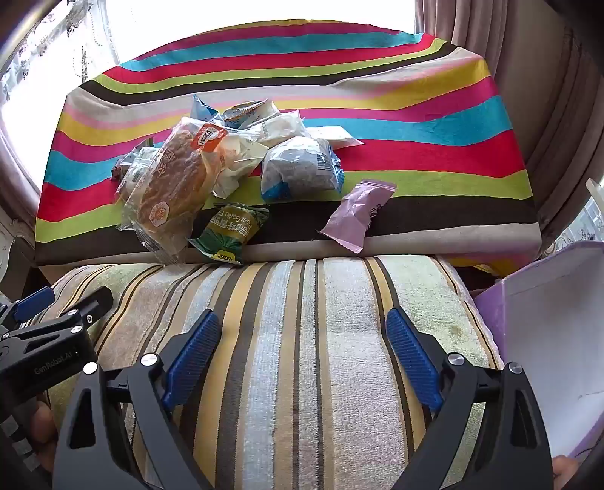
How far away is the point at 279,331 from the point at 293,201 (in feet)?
0.440

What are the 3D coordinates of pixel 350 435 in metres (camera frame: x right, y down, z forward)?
(0.018, 0.071, 0.067)

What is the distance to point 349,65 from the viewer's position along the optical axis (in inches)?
15.84

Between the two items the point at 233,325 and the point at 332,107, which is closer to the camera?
the point at 233,325

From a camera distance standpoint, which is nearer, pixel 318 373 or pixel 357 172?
pixel 318 373

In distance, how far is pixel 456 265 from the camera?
0.201 m

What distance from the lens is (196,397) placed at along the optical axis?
0.077 meters

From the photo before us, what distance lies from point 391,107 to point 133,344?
0.466m

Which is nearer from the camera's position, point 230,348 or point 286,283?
point 230,348

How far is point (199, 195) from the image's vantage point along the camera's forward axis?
17.0cm

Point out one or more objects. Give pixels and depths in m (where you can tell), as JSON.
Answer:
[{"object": "lilac packet", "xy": [357, 212], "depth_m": 0.177}, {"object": "blue-white bag", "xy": [298, 169], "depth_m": 0.188}, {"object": "striped plush cushion", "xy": [286, 320], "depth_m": 0.115}, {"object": "lilac box", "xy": [547, 339]}, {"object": "green pea packet", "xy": [230, 234], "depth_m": 0.175}]

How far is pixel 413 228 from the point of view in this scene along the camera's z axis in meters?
0.195

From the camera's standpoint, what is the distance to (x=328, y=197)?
216mm

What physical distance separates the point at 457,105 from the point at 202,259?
1.447 feet

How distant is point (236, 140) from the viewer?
18.2cm

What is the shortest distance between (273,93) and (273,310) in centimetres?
42.1

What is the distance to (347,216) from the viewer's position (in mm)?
177

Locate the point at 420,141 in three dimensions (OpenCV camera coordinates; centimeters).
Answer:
(17.1, -15.9, 28.0)
